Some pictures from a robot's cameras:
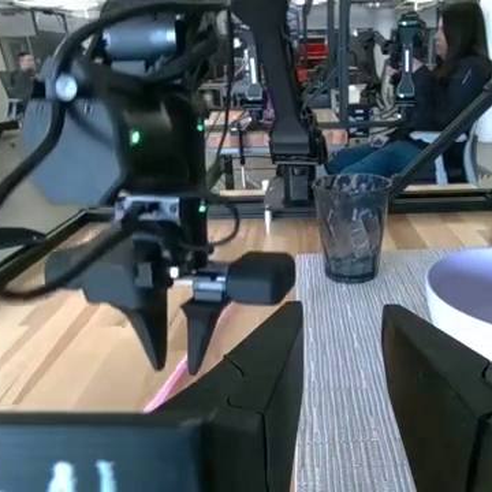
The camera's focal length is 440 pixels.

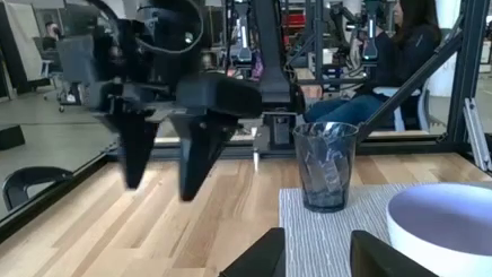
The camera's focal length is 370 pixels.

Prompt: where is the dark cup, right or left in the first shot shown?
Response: right

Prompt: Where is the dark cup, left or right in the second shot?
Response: right

